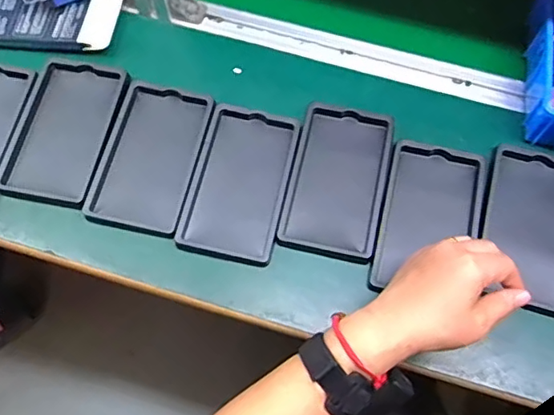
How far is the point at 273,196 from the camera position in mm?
547

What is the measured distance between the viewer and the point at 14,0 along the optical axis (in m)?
0.617

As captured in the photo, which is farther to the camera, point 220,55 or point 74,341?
point 74,341

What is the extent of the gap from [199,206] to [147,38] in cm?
22.3

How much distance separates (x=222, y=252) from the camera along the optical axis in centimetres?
51.7

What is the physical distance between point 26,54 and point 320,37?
1.060 feet

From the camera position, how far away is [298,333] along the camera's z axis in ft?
1.650

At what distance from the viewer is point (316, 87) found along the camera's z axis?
2.003ft

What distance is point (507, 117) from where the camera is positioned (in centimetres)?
59.3

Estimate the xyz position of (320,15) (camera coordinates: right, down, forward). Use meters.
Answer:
(0.051, -0.224, 0.641)

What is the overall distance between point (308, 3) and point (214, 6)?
110 mm

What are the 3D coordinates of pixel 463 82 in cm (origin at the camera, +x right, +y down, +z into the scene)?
(20.7, -13.9, 61.2)

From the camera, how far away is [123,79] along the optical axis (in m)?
0.589

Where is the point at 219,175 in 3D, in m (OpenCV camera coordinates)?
(-0.059, -0.032, 0.563)

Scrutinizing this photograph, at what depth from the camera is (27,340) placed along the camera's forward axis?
3.849 feet

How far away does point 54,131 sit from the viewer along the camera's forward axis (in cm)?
57.4

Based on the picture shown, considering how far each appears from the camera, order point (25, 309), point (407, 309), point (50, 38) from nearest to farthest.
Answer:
1. point (407, 309)
2. point (50, 38)
3. point (25, 309)

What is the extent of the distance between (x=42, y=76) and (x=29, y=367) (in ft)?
2.629

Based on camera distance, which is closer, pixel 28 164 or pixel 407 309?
pixel 407 309

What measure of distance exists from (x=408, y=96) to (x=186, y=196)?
265 mm

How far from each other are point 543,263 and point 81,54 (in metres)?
0.518

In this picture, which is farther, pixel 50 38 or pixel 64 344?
pixel 64 344

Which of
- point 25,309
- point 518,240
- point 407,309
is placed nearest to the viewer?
point 407,309
